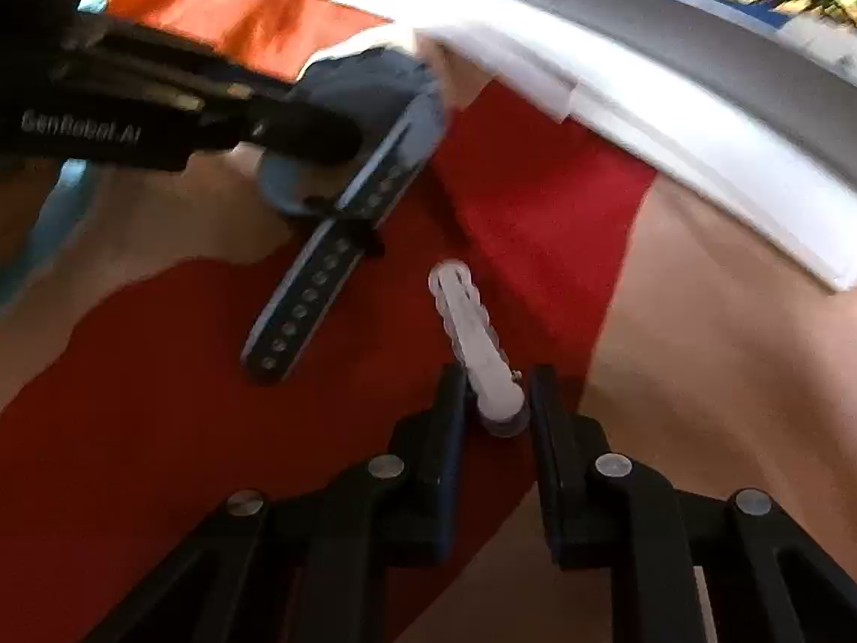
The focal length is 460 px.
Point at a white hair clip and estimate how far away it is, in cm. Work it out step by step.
Location: (473, 339)
Opposite edges: (456, 357), (498, 341)
Size in the image = sqrt((498 - 456)^2 + (357 - 341)^2) = 45 px
Physical size ≈ 1.2 cm
Distance from the camera = focal length * physical size / size in the image = 460 * 1.2 / 45 = 12.3 cm
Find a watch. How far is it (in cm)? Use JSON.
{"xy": [347, 158], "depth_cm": 14.4}
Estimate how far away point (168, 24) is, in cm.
24.3
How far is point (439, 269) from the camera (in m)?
0.141
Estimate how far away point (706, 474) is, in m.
0.099
